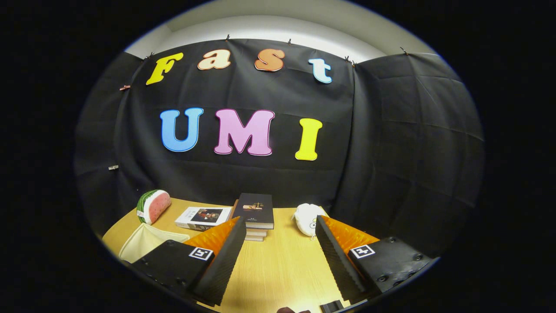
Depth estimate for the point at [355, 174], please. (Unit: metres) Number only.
0.930

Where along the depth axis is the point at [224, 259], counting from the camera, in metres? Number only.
0.068

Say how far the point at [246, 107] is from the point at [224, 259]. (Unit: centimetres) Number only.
83.4

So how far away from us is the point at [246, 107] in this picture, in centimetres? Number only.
75.6

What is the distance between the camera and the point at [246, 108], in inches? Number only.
29.9

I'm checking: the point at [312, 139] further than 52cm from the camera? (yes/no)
yes

